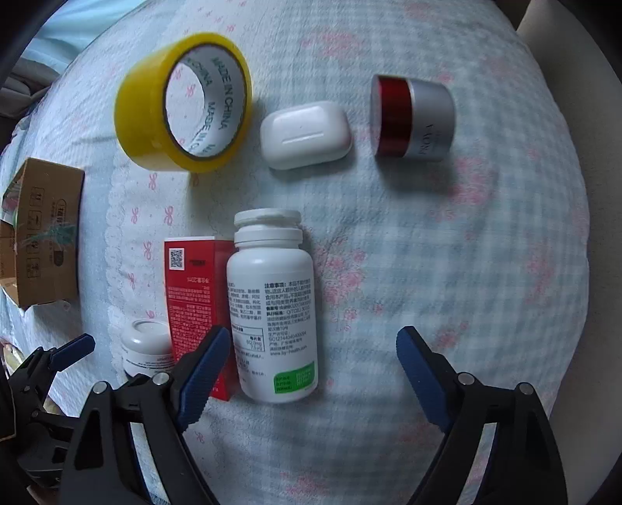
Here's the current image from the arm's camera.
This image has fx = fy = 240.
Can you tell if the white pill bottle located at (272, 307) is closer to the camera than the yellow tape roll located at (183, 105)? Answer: Yes.
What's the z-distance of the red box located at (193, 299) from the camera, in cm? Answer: Roughly 12.4 centimeters from the viewpoint.
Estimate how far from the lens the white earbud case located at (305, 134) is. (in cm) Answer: About 12.7 centimeters.
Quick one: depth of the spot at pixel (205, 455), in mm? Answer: Roughly 171 millimeters.
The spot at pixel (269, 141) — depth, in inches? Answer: It's 5.2 inches away.
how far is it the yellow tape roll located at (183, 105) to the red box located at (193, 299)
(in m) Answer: 0.174 meters
